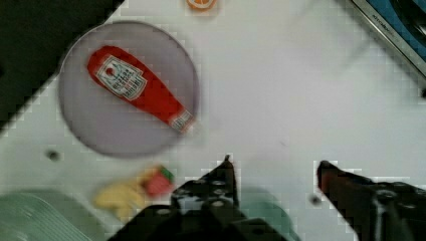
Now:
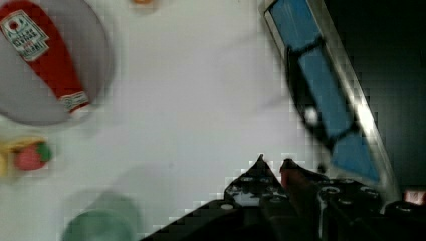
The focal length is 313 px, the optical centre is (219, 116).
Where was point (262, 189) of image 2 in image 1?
on the gripper
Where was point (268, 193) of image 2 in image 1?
on the gripper
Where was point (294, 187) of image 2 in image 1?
on the gripper
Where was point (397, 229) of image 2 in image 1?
on the gripper
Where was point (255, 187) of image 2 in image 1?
on the gripper
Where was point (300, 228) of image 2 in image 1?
on the gripper
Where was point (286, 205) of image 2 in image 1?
on the gripper
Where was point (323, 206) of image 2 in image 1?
on the gripper
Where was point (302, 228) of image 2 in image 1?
on the gripper
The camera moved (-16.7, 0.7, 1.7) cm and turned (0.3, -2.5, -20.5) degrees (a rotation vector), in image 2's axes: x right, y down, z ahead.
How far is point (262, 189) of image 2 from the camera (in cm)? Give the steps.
Same point in image 1: it moves with the camera, so can't triangulate
Depth ≈ 12.8 cm
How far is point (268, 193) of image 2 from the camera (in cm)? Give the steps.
Same point in image 1: it moves with the camera, so can't triangulate
Depth ≈ 12.3 cm
